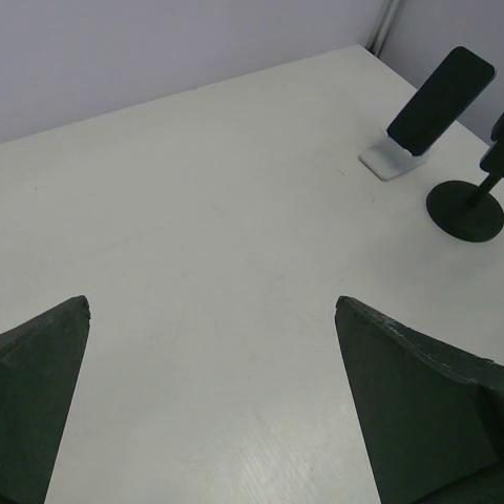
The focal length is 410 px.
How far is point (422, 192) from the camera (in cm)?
64.0
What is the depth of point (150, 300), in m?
0.50
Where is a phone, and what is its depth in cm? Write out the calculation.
Location: (464, 74)
Endpoints: (423, 86), (458, 116)
Apparent size = sqrt((458 - 423)^2 + (116 - 86)^2) = 46 px
Actual size ≈ 6.7 cm
Depth = focal length * actual size / apparent size = 410 * 6.7 / 46 = 59.7 cm
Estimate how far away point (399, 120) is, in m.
0.62
